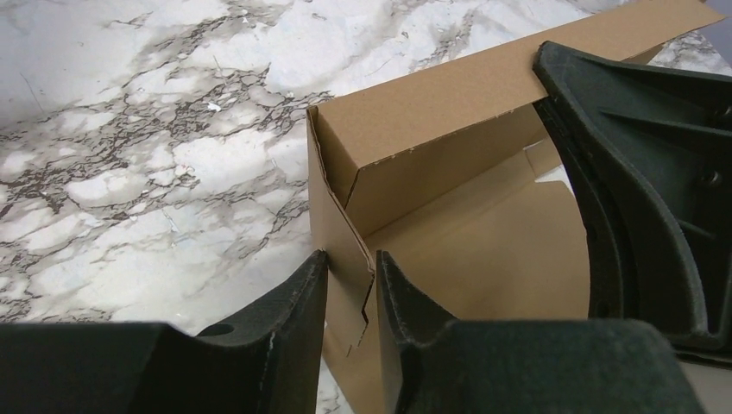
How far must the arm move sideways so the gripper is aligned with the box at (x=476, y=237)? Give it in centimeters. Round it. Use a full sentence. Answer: The arm's lateral step to align the jaws with the box is 9 centimeters to the right.
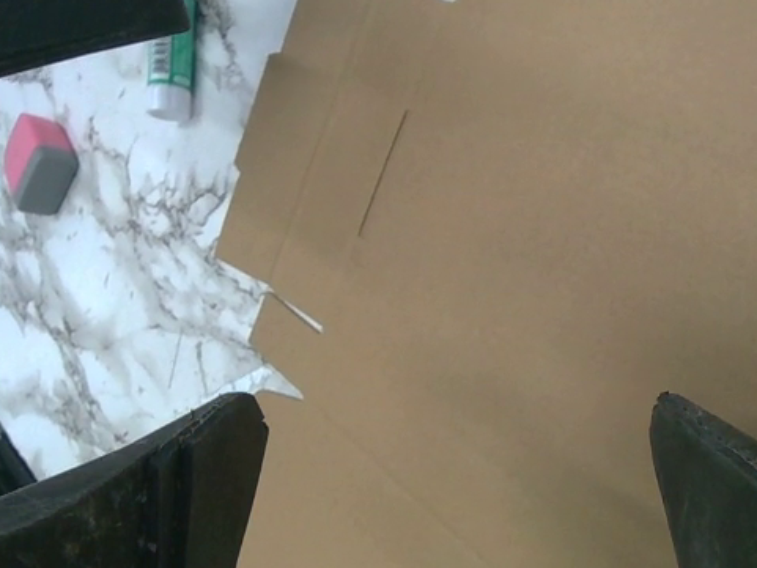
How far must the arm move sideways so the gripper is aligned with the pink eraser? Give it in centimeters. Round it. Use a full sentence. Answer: The arm's lateral step to align the jaws with the pink eraser is 25 centimeters to the left.
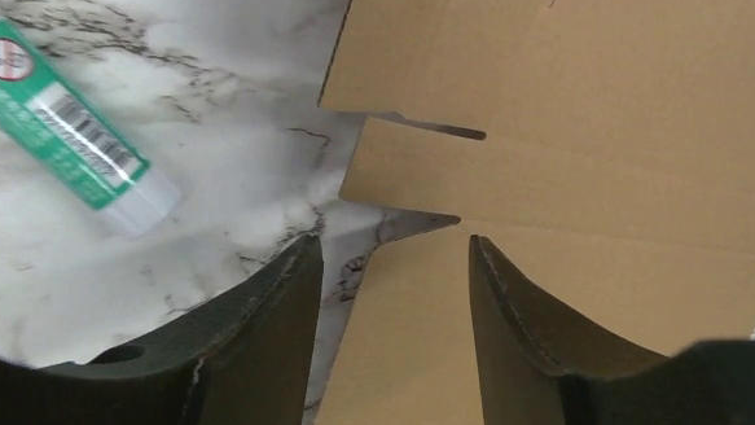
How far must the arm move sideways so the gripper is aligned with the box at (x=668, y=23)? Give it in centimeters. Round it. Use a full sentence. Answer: The arm's lateral step to align the jaws with the box is 9 centimeters to the right.
